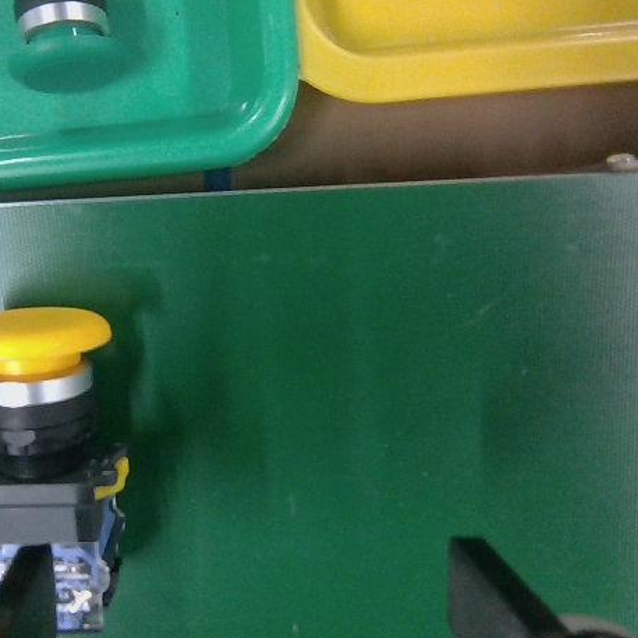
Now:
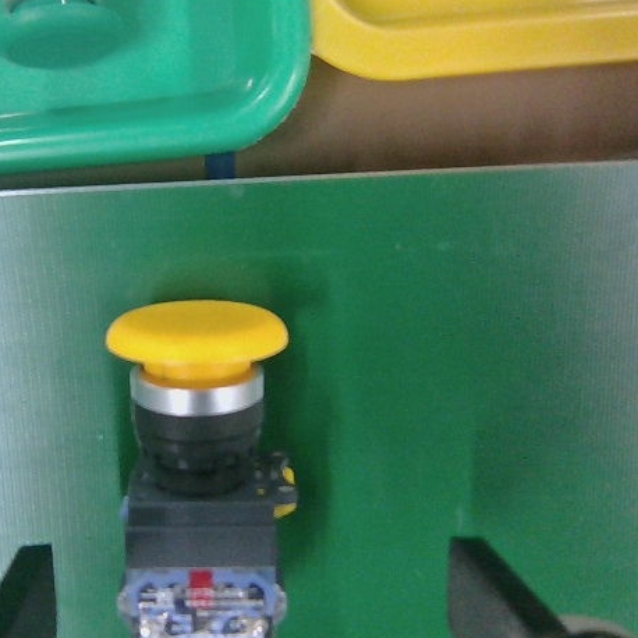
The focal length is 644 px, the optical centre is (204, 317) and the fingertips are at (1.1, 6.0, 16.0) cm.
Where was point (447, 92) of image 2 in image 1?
[428, 113]
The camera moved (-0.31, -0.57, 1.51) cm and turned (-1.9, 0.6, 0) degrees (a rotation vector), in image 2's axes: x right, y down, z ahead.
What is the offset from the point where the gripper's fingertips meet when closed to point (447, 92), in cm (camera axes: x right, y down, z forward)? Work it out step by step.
Same point in image 1: (428, 113)
Lens distortion: small
Corrected for the turn = (428, 113) rotated by (1.9, -0.6, 0) degrees = (423, 90)
Parallax in x = 423 - 447 = -24 px
Pixels from centre = 423 - 204 = 219 px
Depth = (focal length × move right - pixels from centre × move ahead) / parallax = (644 × (-0.31) - 219 × 1.51) / (-24) = (-199.64 - 330.69) / (-24) = -530.33 / (-24) = 22.1 cm
Right of the camera = (x - centre x) × depth / focal length = (447 - 204) × 22.1 / 644 = 8.3 cm
Down from the camera = (y - centre y) × depth / focal length = (92 - 317) × 22.1 / 644 = -7.7 cm
From the fingertips = (right, down, depth) - fingertips = (8.3, -7.7, 22.1) - (1.1, 6.0, 16.0) = (7.2, -13.7, 6.1) cm
Would closing now pinch that exact spot? no
